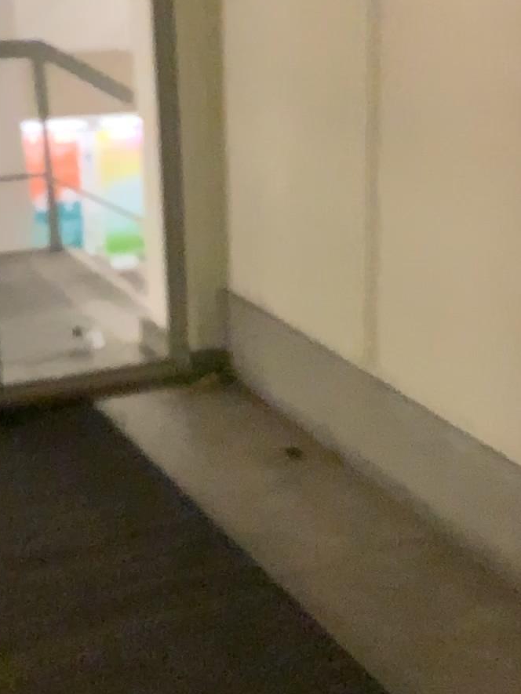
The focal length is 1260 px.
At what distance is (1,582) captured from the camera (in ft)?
9.80

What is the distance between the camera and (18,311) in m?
5.05

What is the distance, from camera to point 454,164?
2.89m

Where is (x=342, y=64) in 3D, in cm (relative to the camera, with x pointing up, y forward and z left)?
(74, 329, -21)

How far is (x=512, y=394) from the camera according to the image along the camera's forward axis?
281 centimetres

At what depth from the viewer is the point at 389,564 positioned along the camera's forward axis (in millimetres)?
3010

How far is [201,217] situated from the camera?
170 inches

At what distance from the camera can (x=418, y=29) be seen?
2943mm

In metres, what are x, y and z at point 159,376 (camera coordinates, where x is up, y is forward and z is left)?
(-0.10, 4.27, 0.33)

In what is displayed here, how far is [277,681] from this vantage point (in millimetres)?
2555

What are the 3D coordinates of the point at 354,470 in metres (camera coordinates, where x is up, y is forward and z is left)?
(-0.35, 3.52, -0.26)

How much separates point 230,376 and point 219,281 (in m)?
0.33

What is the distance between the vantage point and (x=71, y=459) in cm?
368
